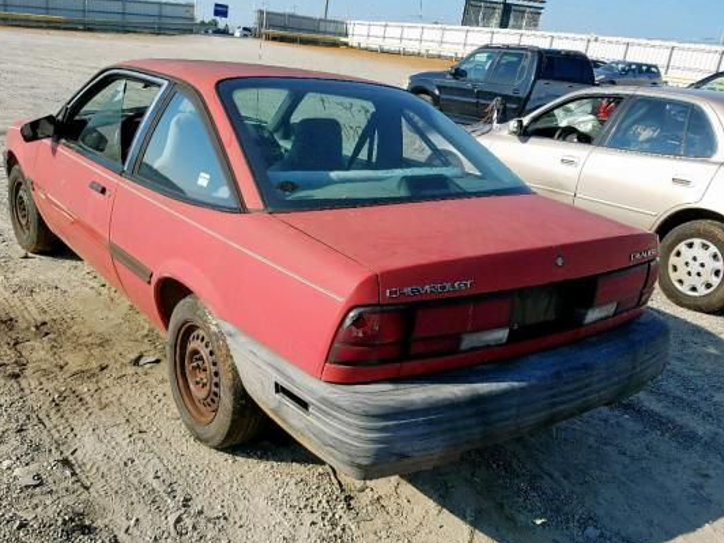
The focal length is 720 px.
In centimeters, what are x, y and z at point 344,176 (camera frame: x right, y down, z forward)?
(-7, -41, 315)

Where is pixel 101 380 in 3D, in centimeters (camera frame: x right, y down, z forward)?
(-135, 56, 369)

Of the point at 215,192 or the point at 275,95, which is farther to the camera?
the point at 275,95

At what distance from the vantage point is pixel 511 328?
2.64 metres

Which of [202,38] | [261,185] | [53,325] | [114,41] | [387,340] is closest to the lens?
[387,340]

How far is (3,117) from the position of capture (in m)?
11.5

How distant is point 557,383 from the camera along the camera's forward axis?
8.79ft

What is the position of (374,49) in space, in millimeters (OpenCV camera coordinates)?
(919, -16058, 52747)

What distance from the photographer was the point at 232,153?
2.97 m

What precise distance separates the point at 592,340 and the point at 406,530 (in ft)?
3.50

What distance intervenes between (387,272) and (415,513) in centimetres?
114

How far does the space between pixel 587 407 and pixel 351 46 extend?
54.6 metres

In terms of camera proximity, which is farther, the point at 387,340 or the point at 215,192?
the point at 215,192

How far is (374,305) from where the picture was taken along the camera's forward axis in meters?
2.31

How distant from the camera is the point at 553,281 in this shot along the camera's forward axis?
2687mm

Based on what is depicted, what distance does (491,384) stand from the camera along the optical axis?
8.28 ft

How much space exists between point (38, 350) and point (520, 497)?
105 inches

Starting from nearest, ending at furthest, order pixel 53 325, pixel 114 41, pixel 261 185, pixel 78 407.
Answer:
pixel 261 185 → pixel 78 407 → pixel 53 325 → pixel 114 41

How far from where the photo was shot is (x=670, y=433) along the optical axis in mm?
3653

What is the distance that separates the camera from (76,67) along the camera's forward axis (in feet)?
68.5

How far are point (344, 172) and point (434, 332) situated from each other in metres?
1.04

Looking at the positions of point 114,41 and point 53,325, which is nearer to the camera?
point 53,325

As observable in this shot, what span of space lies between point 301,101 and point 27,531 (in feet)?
7.26
